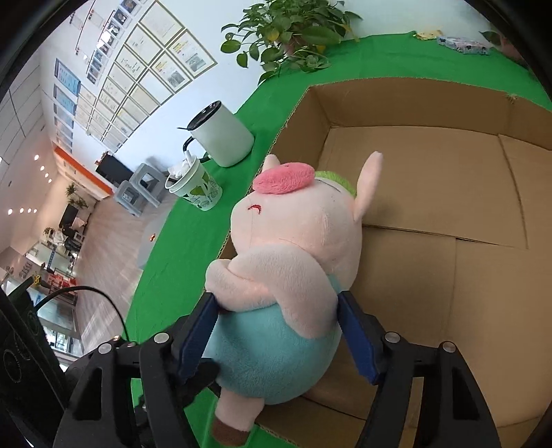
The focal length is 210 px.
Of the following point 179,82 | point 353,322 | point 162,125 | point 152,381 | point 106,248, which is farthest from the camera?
point 106,248

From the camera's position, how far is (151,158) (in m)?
2.195

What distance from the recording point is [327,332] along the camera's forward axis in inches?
3.78

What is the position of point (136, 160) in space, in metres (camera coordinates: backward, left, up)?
(-2.348, 1.982, 1.133)

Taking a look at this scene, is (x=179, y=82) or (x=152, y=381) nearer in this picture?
(x=152, y=381)

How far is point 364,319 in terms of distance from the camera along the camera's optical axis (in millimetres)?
78

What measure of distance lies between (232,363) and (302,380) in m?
0.038

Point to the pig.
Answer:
(293,241)

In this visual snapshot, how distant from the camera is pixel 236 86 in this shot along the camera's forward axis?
106.9 centimetres

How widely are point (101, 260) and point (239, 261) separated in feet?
12.418

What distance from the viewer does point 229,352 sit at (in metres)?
0.093

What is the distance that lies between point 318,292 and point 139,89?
7.078 ft

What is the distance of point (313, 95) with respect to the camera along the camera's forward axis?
235 mm

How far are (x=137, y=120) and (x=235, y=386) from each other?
2.519 meters

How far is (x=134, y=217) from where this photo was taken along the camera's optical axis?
8.185ft

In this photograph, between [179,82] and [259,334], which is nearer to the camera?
[259,334]

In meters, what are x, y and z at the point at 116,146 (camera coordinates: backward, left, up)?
(-2.217, 2.353, 1.378)

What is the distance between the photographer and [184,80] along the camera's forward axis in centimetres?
110.7
